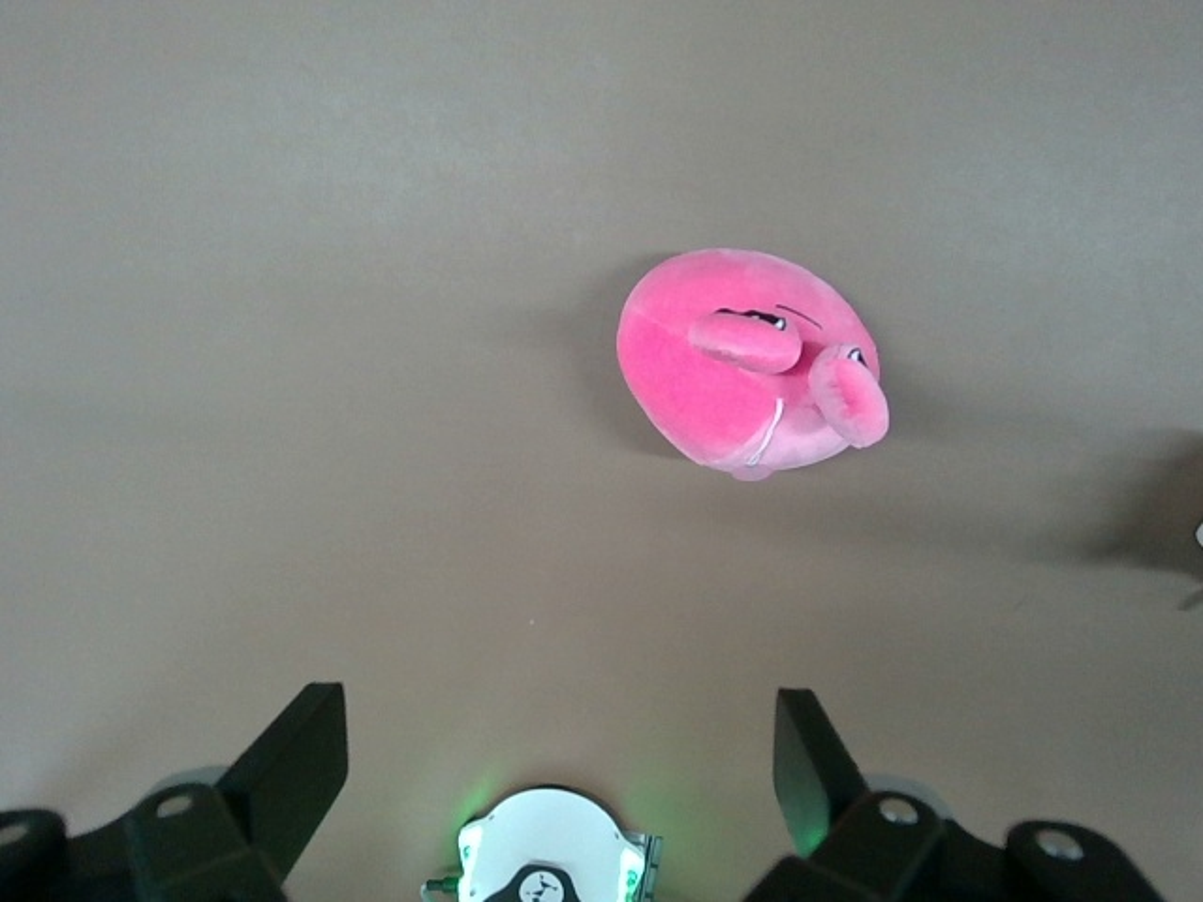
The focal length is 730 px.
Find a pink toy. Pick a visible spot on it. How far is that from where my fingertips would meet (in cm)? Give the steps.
Where the fingertips would meet: at (561, 734), depth ≈ 16.4 cm
Pink toy: at (749, 365), depth ≈ 41.2 cm
Forward = object depth − fingertip depth = 41.2 − 16.4 = 24.8 cm
Right of the fingertips ≈ 9.1 cm
Down from the fingertips ≈ -11.5 cm
Straight-line distance = √(forward² + right² + down²) = √(24.8² + 9.1² + (-11.5)²) = 28.8 cm
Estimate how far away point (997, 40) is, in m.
0.514
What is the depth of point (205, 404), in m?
0.630
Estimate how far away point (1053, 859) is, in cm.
9.4
